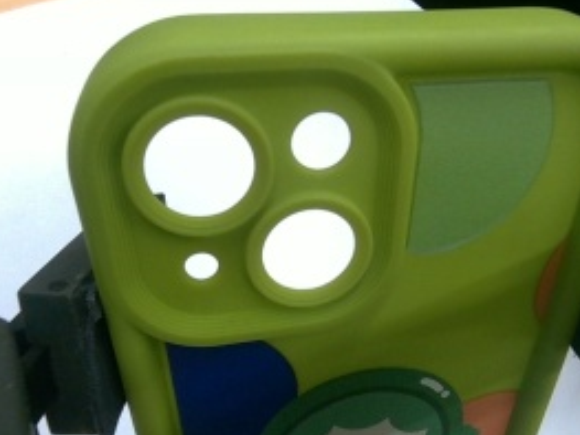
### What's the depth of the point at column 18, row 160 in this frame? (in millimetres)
282 millimetres

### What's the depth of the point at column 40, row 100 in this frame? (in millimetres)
309 millimetres

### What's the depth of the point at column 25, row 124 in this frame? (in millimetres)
296 millimetres

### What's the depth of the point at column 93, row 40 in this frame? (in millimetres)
351 millimetres

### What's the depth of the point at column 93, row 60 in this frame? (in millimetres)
341 millimetres

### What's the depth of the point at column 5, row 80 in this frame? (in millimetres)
308 millimetres

